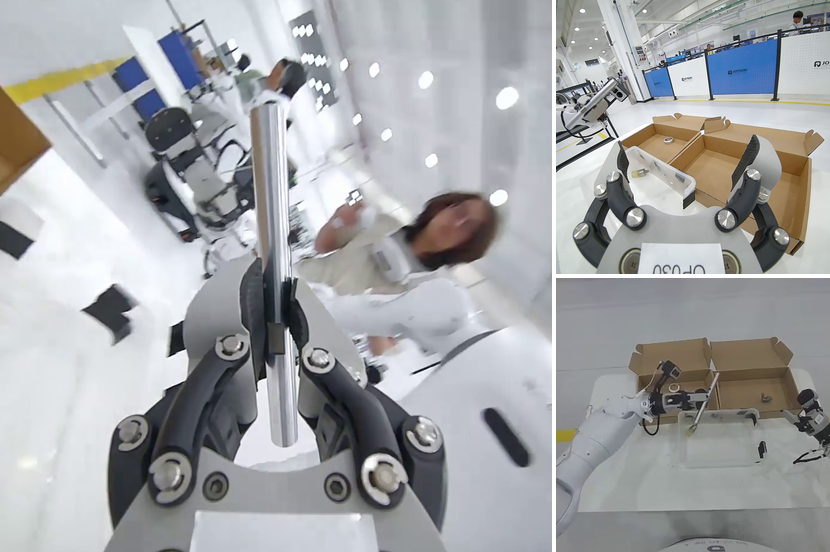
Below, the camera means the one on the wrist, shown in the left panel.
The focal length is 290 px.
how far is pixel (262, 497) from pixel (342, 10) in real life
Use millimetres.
Around 6803 mm

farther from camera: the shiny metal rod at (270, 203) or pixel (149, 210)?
Pixel (149, 210)

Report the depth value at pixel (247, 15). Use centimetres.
Around 492.9 cm

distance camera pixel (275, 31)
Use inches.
Around 201.0 in

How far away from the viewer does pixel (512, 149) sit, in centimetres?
Around 336.3 cm

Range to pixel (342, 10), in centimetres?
Around 487.4 cm

